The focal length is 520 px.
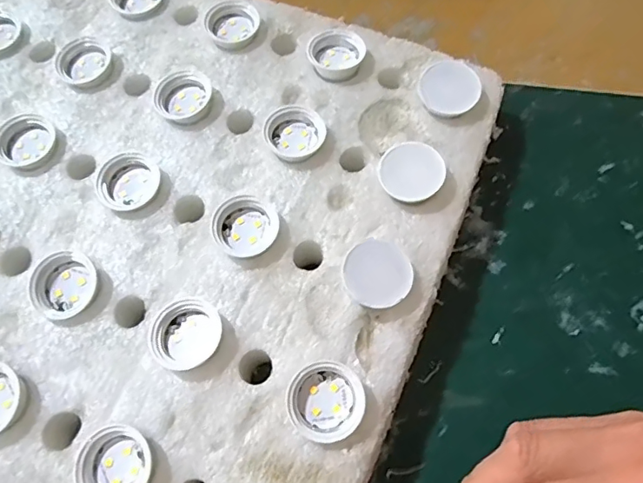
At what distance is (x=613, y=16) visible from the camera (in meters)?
1.31

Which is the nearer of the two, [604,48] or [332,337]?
[332,337]

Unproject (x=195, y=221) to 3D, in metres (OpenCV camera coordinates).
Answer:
(-0.068, -0.010, 0.279)

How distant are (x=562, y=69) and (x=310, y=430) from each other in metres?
1.42

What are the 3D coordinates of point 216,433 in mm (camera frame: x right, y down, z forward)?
(-47, 87, 235)

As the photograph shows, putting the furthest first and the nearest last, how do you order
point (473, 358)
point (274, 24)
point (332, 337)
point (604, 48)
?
1. point (604, 48)
2. point (274, 24)
3. point (473, 358)
4. point (332, 337)

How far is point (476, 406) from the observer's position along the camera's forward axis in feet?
0.88

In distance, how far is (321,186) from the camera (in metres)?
0.28

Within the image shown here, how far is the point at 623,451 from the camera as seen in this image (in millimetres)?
184

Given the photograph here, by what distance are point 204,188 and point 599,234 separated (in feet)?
0.75

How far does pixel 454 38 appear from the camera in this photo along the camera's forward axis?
1.51 m

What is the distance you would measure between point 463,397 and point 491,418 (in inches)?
0.65

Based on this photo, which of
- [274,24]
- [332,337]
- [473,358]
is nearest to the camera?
[332,337]

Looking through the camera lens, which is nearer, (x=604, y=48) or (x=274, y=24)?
(x=274, y=24)

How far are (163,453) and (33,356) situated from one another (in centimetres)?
8.2

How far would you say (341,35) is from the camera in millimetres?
318

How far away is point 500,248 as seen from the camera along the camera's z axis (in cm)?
30.4

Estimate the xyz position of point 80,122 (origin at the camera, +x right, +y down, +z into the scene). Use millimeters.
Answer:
(-142, -70, 308)

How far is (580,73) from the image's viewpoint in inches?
53.80

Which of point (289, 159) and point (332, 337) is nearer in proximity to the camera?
point (332, 337)

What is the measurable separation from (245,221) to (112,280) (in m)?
0.07

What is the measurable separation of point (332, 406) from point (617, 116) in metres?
0.26

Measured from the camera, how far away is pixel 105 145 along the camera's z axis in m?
0.30
